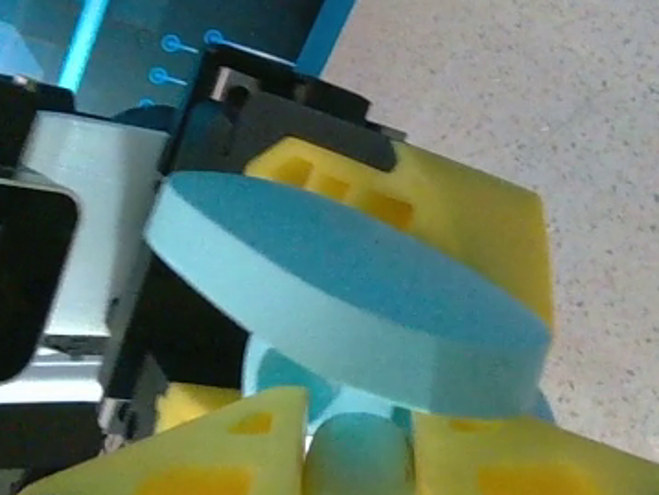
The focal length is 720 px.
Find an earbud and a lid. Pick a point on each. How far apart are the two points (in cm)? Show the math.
Earbud: at (361, 488), depth ~ 8.3 cm
Lid: at (346, 295), depth ~ 7.5 cm
Difference in the image plane ~ 2.4 cm
Depth difference = 8.3 - 7.5 = 0.8 cm
Total distance = sqrt(difference in the image plane**2 + depth difference**2) = sqrt(2.4**2 + 0.8**2) = 2.5 cm
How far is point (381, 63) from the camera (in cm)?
63.1
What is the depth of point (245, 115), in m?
0.145
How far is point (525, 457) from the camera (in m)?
0.070
